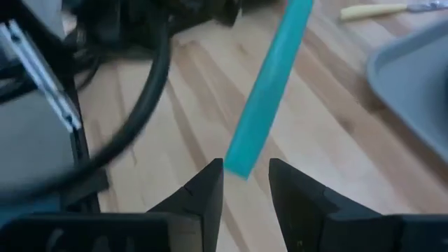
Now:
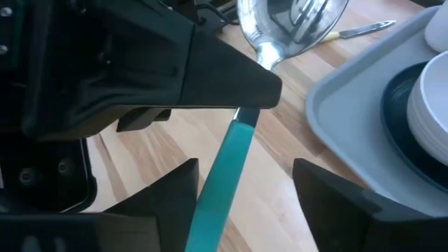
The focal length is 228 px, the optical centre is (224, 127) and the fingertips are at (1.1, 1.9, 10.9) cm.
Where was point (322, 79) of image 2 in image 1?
[382, 46]
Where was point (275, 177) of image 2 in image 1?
[330, 128]
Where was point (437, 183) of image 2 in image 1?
out of view
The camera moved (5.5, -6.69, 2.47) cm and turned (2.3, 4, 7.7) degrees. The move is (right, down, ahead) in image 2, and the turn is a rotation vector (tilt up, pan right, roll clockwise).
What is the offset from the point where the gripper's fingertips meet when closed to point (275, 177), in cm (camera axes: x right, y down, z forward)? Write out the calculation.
Same point in image 1: (330, 128)
Lens distortion: small
Corrected for the turn = (330, 128) rotated by (-2.3, -4, -7.7) degrees = (311, 124)
Parallax in y = 124 − 177 = -53 px
Pixels from centre = 124 − 127 = -3 px
Depth = (focal length × move down − pixels from centre × move ahead) ÷ parallax = (228 × (-6.69) − (-3) × 2.47) ÷ (-53) = (-1525.32 − (-7.41)) ÷ (-53) = -1517.91 ÷ (-53) = 28.6 cm
Right of the camera = (x − centre x) × depth ÷ focal length = (275 − 224) × 28.6 ÷ 228 = 6.4 cm
Down from the camera = (y − centre y) × depth ÷ focal length = (177 − 127) × 28.6 ÷ 228 = 6.3 cm
Offset = (right, down, depth) − fingertips = (6.4, 6.3, 28.6) − (1.1, 1.9, 10.9) = (5.3, 4.4, 17.7) cm
Between the fingers? no
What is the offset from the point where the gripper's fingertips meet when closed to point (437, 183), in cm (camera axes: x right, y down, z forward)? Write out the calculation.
Same point in image 1: out of view, so can't triangulate
Depth by eye ≈ 23.1 cm
Right of the camera ≈ 21.9 cm
Down from the camera ≈ 5.8 cm
Offset = (right, down, depth) − fingertips = (21.9, 5.8, 23.1) − (1.1, 1.9, 10.9) = (20.8, 3.9, 12.2) cm
Between the fingers? no
